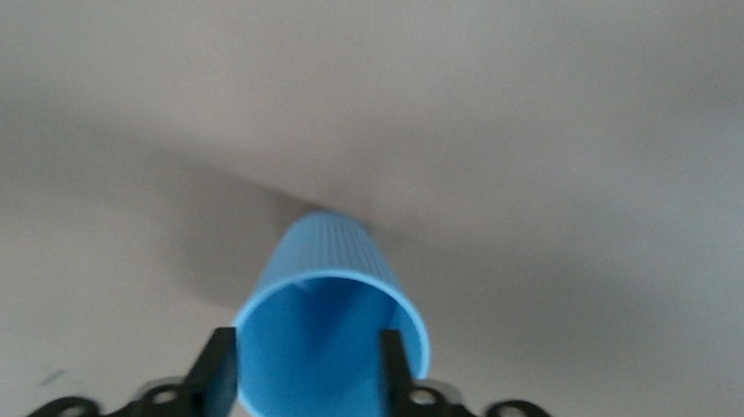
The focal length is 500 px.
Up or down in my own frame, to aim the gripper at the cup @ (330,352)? Move the gripper down.
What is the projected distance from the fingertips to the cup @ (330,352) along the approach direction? Roughly 0.081 meters ahead of the tips.
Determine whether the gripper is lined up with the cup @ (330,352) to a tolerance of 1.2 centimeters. no
